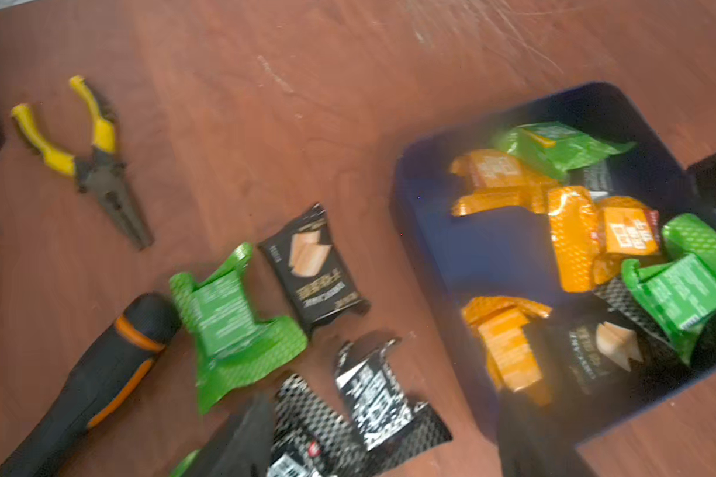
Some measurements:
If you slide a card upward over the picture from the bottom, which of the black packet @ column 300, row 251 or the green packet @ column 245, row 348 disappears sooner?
the green packet
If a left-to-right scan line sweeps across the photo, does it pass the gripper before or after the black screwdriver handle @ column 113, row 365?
after
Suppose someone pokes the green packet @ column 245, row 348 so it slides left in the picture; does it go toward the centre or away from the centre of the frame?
away from the centre
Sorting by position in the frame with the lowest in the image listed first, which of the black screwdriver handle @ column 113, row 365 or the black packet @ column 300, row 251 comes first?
the black screwdriver handle
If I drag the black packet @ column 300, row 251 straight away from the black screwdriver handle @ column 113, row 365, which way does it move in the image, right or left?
right
